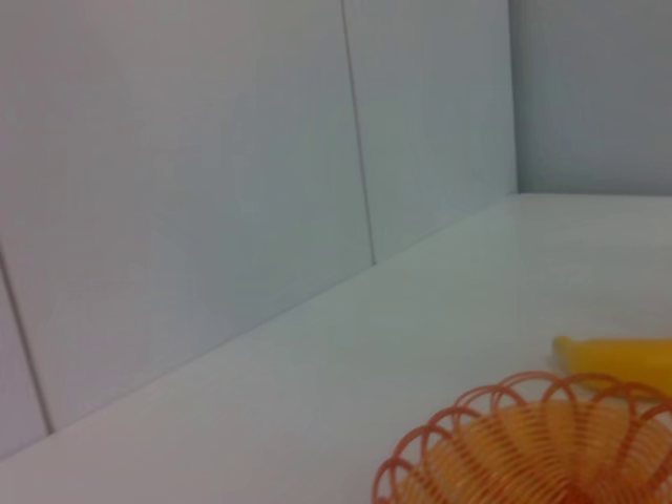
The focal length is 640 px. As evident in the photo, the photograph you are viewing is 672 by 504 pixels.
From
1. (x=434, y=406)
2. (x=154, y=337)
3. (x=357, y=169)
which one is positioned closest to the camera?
(x=434, y=406)

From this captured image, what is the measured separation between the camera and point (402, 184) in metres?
0.783

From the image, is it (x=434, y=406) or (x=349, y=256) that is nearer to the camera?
(x=434, y=406)

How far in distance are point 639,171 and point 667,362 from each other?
0.554m

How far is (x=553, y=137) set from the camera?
3.167ft

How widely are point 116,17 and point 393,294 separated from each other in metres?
0.362

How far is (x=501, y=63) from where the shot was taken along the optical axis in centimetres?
93.3

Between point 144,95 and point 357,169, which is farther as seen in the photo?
point 357,169

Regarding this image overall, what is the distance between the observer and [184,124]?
21.27 inches

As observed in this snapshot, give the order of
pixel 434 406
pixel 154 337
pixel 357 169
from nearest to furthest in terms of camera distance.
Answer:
pixel 434 406 < pixel 154 337 < pixel 357 169

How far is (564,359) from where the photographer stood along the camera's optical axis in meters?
0.468

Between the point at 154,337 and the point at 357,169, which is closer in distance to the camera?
the point at 154,337

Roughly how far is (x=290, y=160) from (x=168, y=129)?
0.142 metres

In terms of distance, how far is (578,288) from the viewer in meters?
0.603

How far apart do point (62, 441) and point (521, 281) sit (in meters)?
0.437

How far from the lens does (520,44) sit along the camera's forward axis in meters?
0.957

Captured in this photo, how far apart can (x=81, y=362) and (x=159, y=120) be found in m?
0.202

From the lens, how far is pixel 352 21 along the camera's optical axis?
2.236 feet

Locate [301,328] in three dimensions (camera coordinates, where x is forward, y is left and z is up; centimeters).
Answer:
(61.3, 2.6, -7.0)

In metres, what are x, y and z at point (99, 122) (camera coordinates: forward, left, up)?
(0.485, 0.173, 0.100)

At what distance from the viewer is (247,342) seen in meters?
0.599

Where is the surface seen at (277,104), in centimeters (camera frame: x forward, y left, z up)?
(61.5, 4.9, 14.5)

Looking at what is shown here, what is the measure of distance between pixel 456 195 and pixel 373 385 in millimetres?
457
